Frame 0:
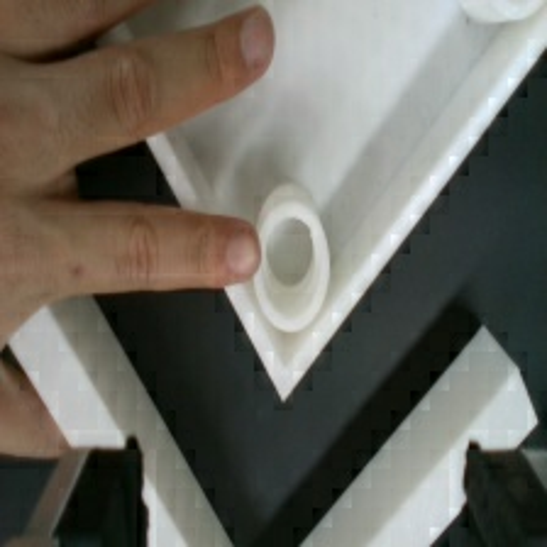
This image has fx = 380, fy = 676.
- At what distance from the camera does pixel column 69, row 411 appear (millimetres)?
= 173
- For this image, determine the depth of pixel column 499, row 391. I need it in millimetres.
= 179
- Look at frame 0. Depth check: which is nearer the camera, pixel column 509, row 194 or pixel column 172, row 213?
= pixel column 172, row 213
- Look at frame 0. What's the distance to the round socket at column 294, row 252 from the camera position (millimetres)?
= 190
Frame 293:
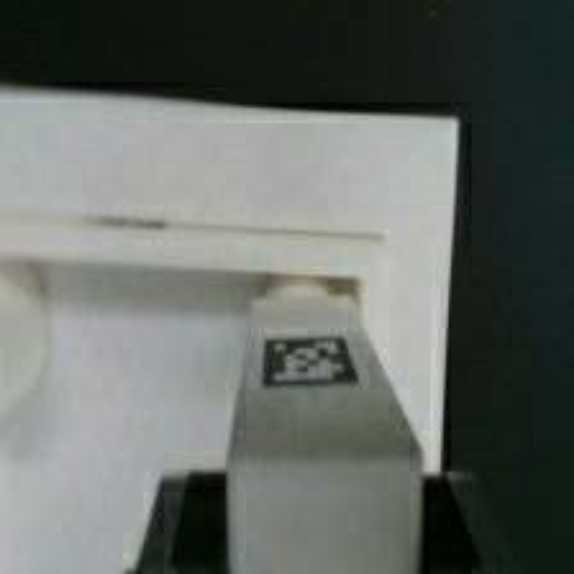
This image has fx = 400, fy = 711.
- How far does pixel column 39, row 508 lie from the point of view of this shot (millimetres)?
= 171
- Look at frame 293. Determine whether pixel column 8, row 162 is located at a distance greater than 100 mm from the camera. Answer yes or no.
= Yes.
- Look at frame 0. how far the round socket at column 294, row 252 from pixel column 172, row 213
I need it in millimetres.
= 69
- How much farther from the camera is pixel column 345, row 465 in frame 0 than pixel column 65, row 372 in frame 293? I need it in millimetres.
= 50
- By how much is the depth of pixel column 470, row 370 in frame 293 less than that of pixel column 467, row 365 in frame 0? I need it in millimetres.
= 38
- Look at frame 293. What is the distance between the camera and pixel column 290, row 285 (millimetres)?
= 131
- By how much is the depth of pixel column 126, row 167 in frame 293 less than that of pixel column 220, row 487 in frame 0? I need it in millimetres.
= 86
